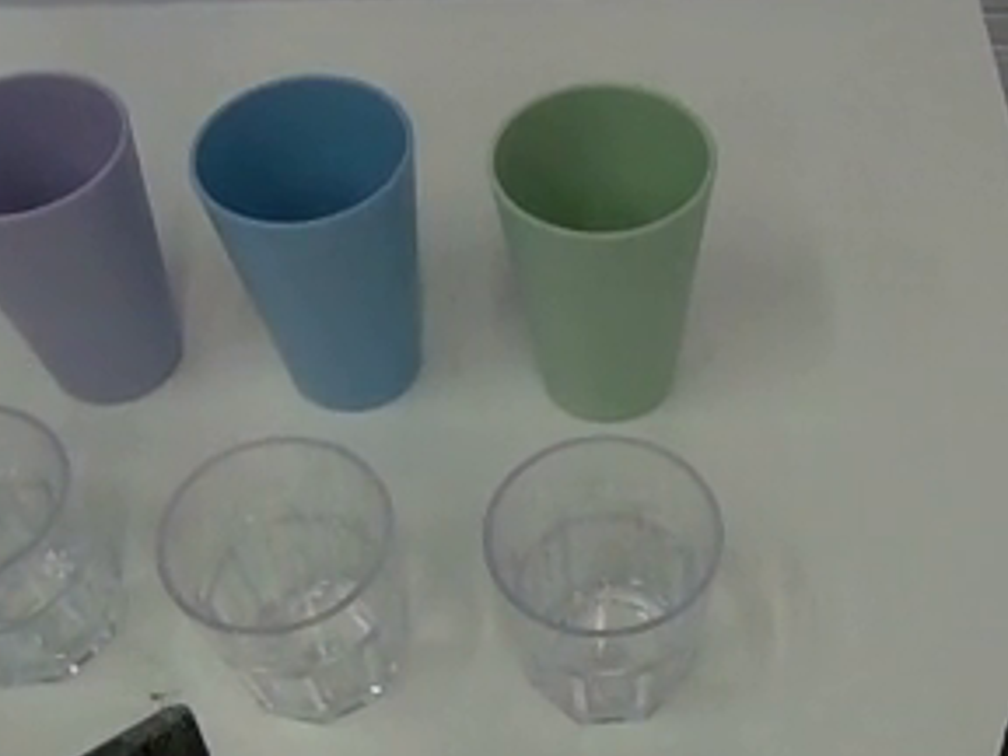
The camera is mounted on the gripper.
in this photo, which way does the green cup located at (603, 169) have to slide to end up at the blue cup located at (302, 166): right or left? Left
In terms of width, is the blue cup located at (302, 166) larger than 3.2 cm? Yes
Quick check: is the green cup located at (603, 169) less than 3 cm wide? No
